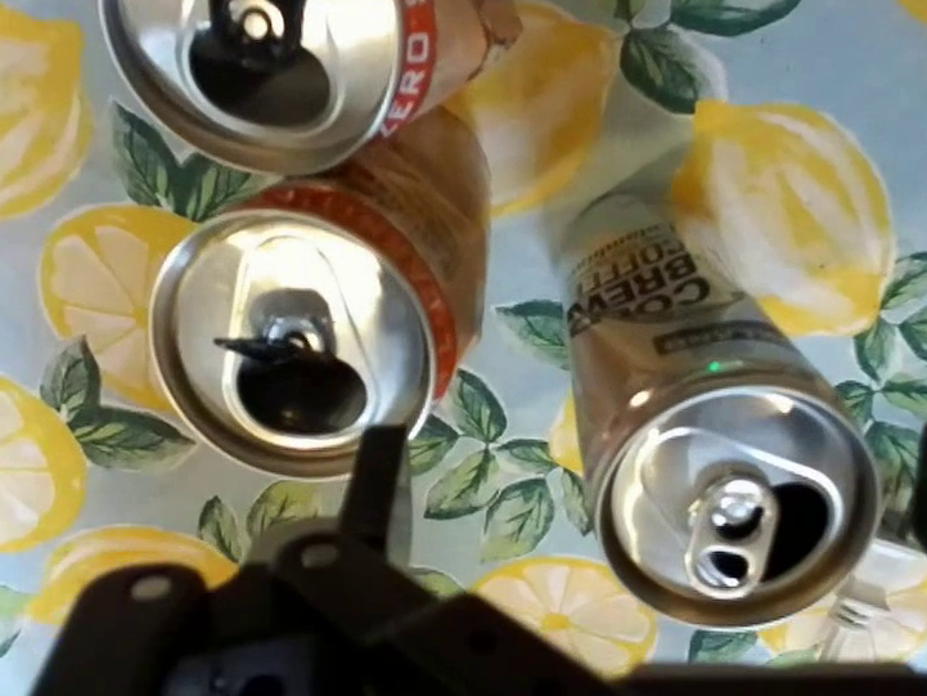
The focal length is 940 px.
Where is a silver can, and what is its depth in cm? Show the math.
Position in the image: (728, 466)
Edge pixels: (586, 477), (794, 346)
Apparent size = sqrt((794 - 586)**2 + (477 - 346)**2) = 246 px
Actual size ~ 4.9 cm
Distance = focal length * actual size / apparent size = 940 * 4.9 / 246 = 18.7 cm
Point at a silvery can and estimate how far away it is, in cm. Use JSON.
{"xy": [300, 18], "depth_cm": 15.7}
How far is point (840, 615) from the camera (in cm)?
35.8
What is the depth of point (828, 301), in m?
0.322
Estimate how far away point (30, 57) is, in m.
0.302
